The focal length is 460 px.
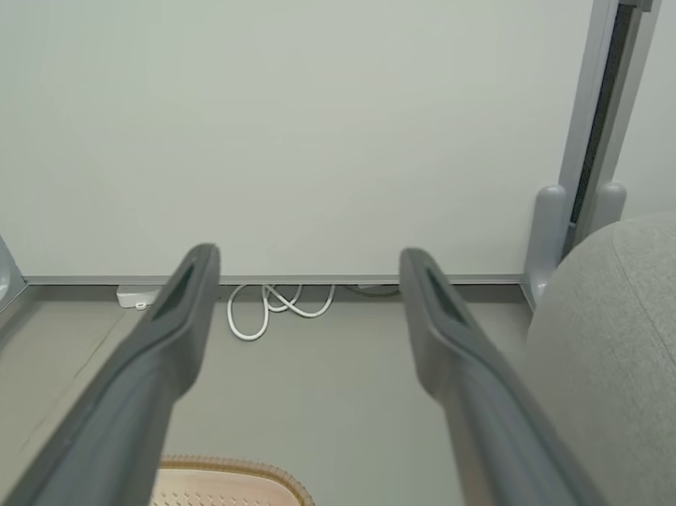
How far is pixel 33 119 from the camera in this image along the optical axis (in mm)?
655

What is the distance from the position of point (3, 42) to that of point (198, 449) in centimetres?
62.8

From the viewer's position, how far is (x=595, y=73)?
57.5cm

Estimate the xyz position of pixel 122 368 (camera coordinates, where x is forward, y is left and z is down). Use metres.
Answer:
(0.073, 0.035, 0.019)

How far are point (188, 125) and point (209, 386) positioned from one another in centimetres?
39.8

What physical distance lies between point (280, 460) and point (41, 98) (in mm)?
618

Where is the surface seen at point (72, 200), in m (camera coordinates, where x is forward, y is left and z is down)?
(0.735, 0.445, -0.088)

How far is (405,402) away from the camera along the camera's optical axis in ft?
2.202

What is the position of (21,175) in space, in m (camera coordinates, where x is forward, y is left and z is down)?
(0.715, 0.523, -0.127)

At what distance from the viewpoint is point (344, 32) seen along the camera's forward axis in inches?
22.14

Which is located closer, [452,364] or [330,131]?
[452,364]

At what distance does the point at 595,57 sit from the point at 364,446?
1.896 feet

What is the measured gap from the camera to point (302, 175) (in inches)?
26.89

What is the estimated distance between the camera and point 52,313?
0.870 m

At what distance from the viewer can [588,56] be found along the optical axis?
0.564m

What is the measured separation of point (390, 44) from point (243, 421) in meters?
0.553

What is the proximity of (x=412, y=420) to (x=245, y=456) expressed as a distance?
233 mm

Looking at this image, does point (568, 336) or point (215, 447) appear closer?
point (568, 336)

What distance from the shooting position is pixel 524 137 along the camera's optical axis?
0.629 meters

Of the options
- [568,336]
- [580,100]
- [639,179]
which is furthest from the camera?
[639,179]

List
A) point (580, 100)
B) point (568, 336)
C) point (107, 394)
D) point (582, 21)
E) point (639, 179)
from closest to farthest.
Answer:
point (107, 394), point (568, 336), point (582, 21), point (580, 100), point (639, 179)

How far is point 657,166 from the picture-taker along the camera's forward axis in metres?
0.641
